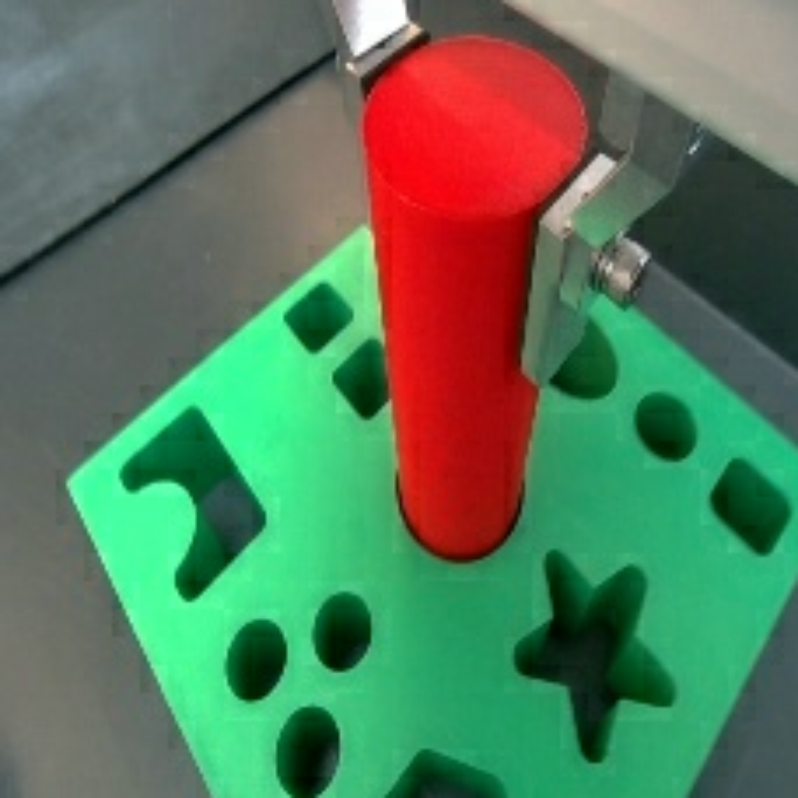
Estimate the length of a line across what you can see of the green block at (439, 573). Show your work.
Actual span ≈ 25.1 cm
Edges: (142, 420), (724, 720)
Span in pixels = √((724 - 142)² + (720 - 420)²) = 655 px
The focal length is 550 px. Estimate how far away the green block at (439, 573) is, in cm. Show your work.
Distance from the camera = focal length × actual span / span in pixels = 550 × 25.1 / 655 = 21.1 cm
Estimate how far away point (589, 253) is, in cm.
10.6
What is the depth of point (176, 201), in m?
0.381
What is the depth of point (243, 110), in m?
0.422
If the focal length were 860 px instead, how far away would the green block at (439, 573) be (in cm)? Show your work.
Distance from the camera = focal length × actual span / span in pixels = 860 × 25.1 / 655 = 33.0 cm
